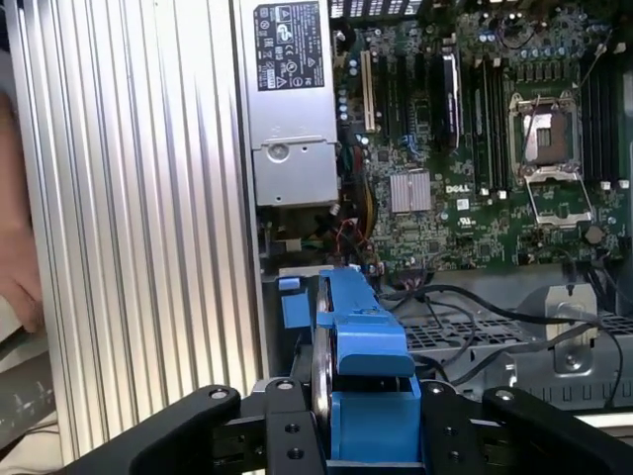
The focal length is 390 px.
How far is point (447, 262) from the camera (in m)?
0.453
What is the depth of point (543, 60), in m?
0.436
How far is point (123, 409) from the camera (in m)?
0.484
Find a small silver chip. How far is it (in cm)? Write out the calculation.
Location: (409, 187)
Opposite edges: (391, 193), (431, 191)
Apparent size = √((431 − 391)² + (193 − 191)²) = 40 px
Physical size ≈ 4.4 cm
Distance from the camera = focal length × physical size ÷ apparent size = 390 × 4.4 ÷ 40 = 42.9 cm
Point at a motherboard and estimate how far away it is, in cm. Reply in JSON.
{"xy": [480, 118], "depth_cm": 43.8}
